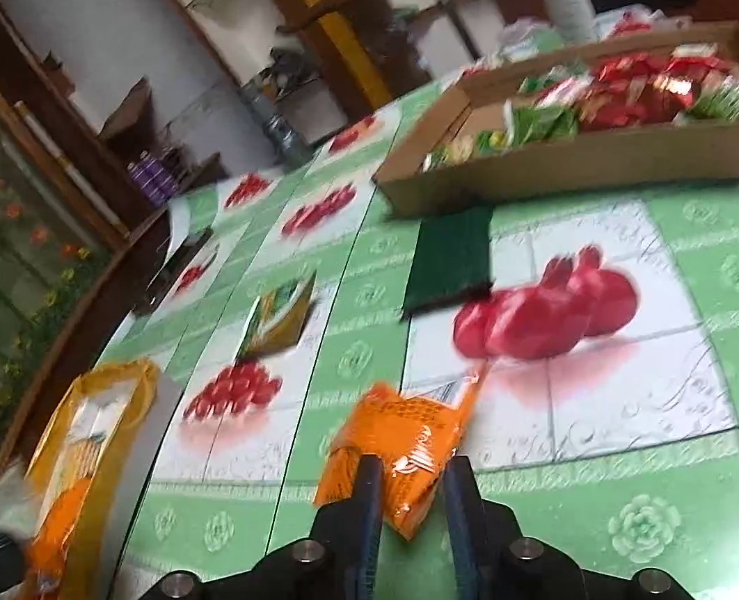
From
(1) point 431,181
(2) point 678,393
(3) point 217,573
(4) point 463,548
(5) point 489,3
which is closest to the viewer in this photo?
(4) point 463,548

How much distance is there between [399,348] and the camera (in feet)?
0.698

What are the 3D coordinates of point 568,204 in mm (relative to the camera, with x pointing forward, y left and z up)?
(224, -113, 58)

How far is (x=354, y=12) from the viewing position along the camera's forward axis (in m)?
0.925

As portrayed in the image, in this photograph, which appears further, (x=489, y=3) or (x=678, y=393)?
(x=489, y=3)

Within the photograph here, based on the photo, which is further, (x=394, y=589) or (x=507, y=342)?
(x=507, y=342)

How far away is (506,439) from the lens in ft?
0.480

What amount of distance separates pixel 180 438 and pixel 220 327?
0.109m

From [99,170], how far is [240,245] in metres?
1.391

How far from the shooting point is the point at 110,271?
4.192 feet

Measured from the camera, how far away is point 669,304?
14.5 centimetres

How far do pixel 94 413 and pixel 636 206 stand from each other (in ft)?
1.643

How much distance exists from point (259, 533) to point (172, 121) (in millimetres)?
1943

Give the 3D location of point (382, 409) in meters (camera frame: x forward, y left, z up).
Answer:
(0.151, -0.004, -0.039)

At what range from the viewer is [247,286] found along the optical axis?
0.375 meters

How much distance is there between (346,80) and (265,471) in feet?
4.779

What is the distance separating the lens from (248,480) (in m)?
0.202

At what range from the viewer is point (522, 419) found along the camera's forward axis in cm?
14.9

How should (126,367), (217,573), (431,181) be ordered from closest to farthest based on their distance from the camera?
1. (217,573)
2. (431,181)
3. (126,367)

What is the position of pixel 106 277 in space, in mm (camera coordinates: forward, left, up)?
(1255, 889, 103)

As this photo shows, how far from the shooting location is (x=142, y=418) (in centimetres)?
26.2

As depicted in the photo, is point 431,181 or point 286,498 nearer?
point 286,498

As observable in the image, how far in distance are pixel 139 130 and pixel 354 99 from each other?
0.967 meters
